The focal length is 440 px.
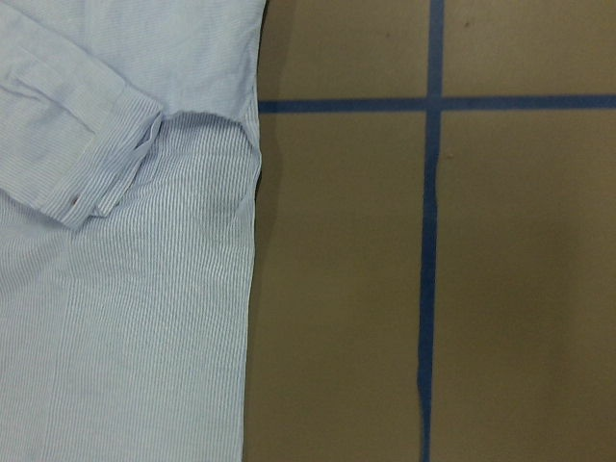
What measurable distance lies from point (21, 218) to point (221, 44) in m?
0.21

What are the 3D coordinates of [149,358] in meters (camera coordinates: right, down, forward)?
(-0.118, 0.095, 0.329)

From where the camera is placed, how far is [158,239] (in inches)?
13.08

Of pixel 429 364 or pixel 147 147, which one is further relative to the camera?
pixel 147 147

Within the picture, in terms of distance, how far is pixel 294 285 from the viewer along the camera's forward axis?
0.32 metres

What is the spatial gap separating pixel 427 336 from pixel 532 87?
7.12 inches

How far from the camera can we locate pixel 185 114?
337 mm

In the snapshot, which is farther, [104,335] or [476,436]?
[104,335]

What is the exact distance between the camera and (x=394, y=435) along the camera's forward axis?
0.30 metres

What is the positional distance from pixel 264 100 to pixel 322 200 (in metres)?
0.09

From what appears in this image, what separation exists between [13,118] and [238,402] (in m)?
0.29

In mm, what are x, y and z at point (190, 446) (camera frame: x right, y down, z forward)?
(-86, 156, 321)

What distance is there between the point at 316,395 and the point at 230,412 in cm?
6.3

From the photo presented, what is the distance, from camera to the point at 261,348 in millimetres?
318

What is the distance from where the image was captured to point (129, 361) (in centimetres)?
33.1

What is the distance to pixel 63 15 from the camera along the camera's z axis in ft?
1.20

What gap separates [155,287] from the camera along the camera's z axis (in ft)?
1.09

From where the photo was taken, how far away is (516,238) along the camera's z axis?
0.958 ft

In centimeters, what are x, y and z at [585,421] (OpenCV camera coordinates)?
(17.3, 12.0, 27.7)

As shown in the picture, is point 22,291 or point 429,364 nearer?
point 429,364

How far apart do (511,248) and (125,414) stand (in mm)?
298
